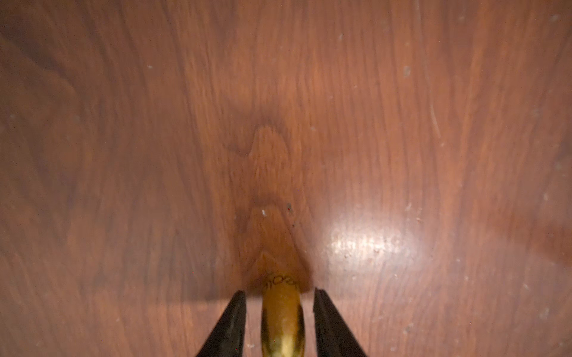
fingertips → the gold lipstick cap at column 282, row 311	0.5 inches
